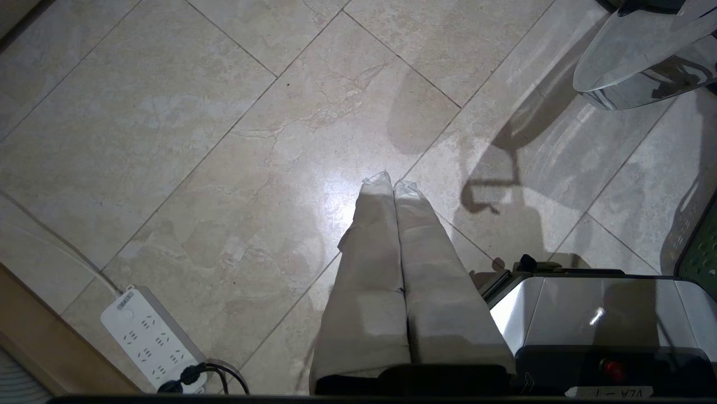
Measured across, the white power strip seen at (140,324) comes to 10.7 centimeters.
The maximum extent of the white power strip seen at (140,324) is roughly 19.0 centimeters.
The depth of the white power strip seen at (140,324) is 70.0 centimeters.
